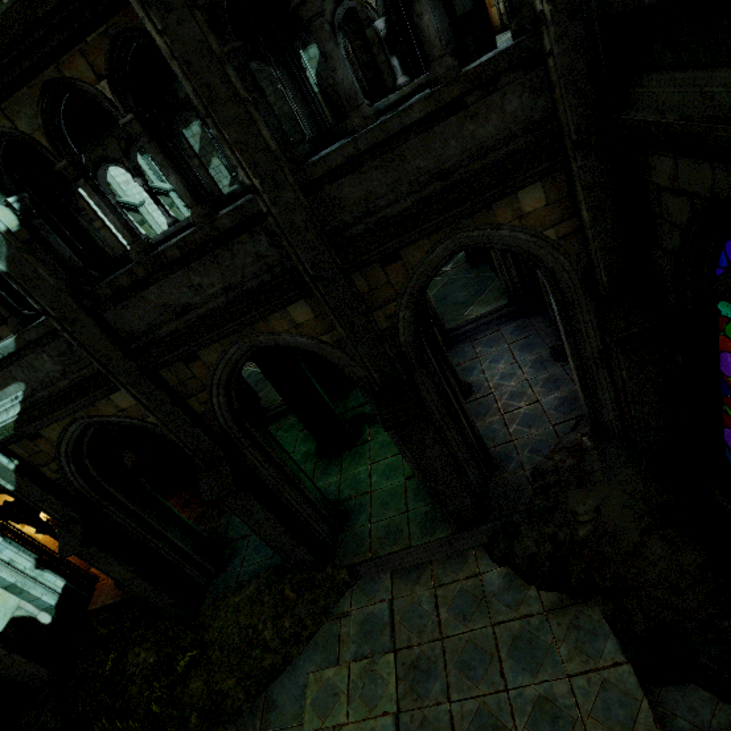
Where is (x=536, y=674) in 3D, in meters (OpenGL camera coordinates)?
(2.27, -4.10, -5.47)

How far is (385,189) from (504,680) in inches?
258

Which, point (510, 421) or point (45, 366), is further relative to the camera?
point (510, 421)

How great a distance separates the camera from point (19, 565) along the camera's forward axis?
9035 millimetres

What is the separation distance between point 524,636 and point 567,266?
5.17 metres

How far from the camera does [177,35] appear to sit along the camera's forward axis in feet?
13.1

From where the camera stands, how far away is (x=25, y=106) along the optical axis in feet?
15.2

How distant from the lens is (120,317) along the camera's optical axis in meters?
5.83

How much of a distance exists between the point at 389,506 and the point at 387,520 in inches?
12.1

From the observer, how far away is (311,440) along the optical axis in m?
11.8

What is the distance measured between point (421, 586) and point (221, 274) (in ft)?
19.5

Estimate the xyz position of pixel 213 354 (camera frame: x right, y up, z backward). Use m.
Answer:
(-2.17, 0.15, -6.15)

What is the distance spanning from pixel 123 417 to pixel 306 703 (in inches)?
210

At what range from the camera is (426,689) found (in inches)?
234

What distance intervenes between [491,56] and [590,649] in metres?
7.07

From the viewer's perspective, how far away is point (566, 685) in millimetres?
5226

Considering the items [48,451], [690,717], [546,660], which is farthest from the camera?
[48,451]

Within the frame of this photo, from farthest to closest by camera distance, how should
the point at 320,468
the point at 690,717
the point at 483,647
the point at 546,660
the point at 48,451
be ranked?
the point at 320,468 > the point at 48,451 > the point at 483,647 > the point at 546,660 > the point at 690,717

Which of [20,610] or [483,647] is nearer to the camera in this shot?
[483,647]

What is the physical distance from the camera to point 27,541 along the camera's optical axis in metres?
9.37

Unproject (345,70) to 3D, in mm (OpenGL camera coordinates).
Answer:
(-198, 3076, -4481)

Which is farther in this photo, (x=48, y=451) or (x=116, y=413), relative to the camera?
(x=48, y=451)

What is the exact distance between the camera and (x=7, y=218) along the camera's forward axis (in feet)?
16.8
